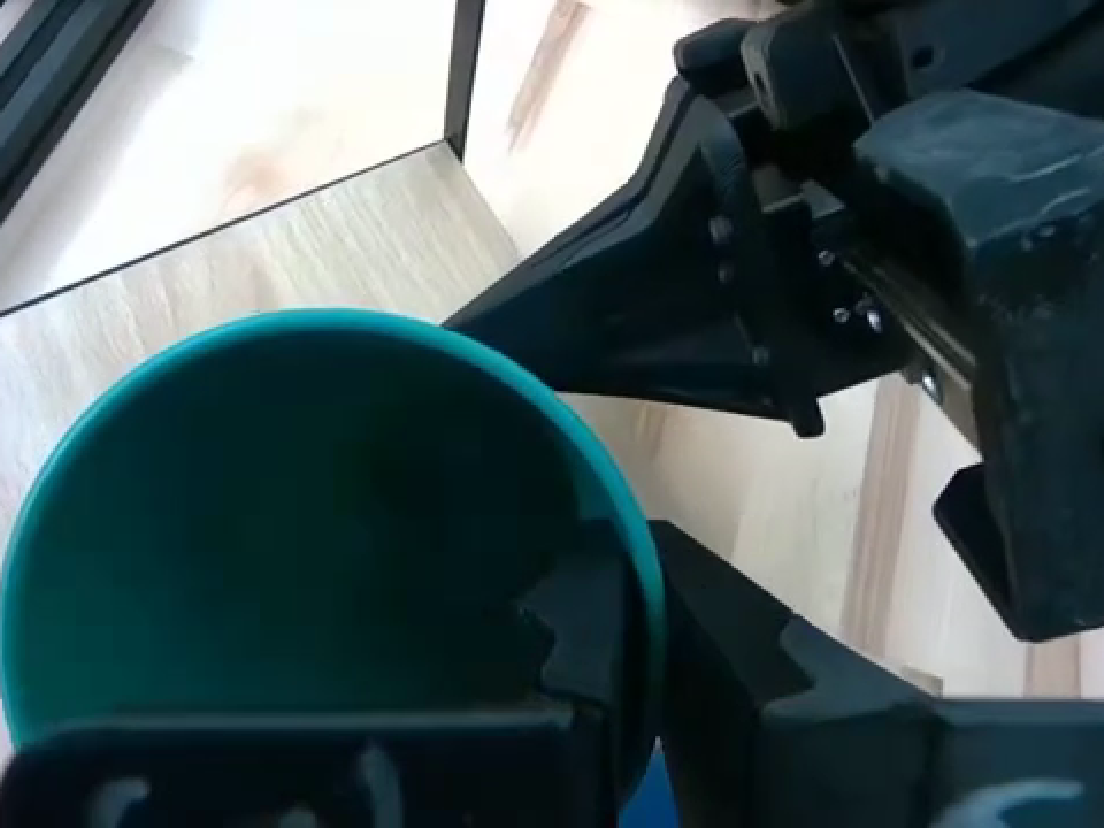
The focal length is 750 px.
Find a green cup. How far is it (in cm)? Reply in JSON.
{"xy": [307, 504], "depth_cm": 14.4}
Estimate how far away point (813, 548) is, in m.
0.273
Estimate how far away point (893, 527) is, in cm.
28.2
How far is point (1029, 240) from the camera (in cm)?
6.2
